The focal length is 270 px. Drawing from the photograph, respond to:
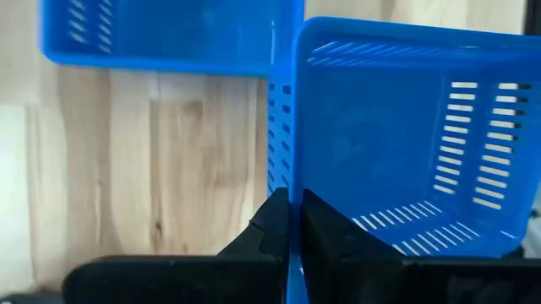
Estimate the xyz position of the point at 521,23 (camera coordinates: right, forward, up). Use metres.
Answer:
(0.218, 0.237, 0.115)

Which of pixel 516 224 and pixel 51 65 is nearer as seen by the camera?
pixel 516 224

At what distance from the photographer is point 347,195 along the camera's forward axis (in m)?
0.199

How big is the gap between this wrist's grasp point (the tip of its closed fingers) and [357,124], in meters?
0.103

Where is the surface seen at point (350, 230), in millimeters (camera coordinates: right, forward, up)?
(20, 70, -20)

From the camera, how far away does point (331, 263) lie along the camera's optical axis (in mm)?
63

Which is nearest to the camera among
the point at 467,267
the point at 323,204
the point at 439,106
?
the point at 467,267

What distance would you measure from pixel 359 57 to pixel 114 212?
0.228 metres

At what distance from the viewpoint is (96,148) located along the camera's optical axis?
0.229m

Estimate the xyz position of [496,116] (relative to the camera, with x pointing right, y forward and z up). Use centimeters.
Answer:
(15.1, 18.2, 2.5)

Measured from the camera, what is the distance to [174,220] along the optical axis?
23.9 cm

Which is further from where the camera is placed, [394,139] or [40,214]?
[40,214]

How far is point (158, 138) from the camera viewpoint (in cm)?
23.2

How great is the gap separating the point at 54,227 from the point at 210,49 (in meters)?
0.203

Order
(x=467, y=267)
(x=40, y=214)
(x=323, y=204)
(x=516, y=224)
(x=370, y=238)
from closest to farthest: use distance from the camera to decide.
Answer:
(x=467, y=267) → (x=370, y=238) → (x=323, y=204) → (x=516, y=224) → (x=40, y=214)

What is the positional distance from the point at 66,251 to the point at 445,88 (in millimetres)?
339

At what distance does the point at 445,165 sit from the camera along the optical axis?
0.693ft

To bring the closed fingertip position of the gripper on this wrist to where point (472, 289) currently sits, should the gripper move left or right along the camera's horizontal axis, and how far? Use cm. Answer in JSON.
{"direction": "right", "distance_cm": 1.6}

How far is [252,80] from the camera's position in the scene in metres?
0.232

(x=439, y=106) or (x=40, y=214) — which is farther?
(x=40, y=214)

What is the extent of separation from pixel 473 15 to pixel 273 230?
0.279 meters

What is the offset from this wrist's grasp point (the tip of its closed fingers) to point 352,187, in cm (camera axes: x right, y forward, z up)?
(4.8, 8.9, -0.6)

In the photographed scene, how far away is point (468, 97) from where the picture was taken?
196mm

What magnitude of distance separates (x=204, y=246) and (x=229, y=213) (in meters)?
0.037

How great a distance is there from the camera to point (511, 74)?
0.565 feet

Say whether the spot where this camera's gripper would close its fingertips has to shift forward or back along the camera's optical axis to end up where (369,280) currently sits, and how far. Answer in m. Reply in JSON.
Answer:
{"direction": "back", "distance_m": 0.064}

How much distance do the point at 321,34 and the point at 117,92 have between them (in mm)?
198
